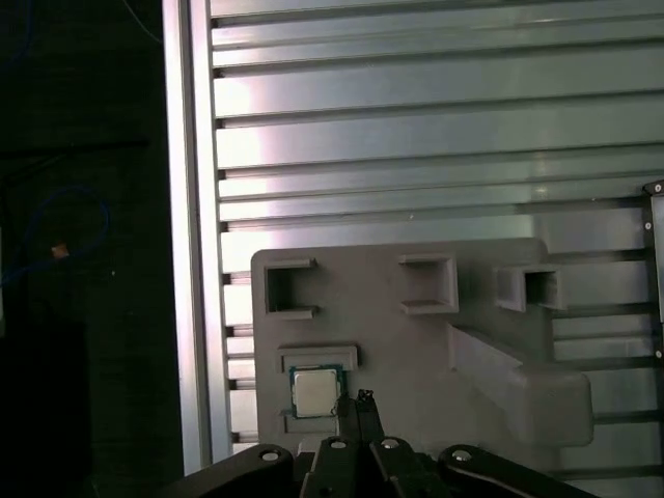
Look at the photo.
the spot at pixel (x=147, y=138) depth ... 46.3 in
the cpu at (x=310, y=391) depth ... 11.3 in
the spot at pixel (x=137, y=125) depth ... 46.4 in
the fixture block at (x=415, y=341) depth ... 11.8 in
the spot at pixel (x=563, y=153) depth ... 12.1 in
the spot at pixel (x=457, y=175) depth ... 12.2 in
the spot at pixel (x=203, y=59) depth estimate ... 12.5 in
